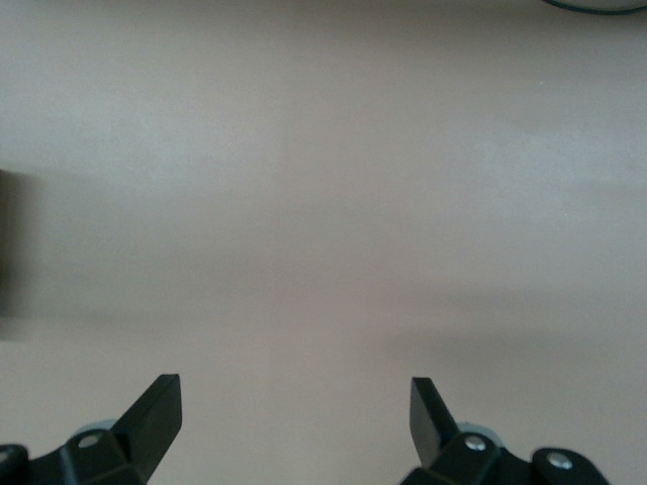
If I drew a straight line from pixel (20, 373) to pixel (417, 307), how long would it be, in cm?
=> 60.4 cm
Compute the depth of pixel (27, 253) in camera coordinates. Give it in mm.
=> 566 mm
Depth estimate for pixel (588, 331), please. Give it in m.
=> 0.588 m
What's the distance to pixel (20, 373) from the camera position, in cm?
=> 58.4 cm
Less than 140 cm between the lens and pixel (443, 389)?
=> Yes
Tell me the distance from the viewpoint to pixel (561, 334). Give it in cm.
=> 58.8 cm
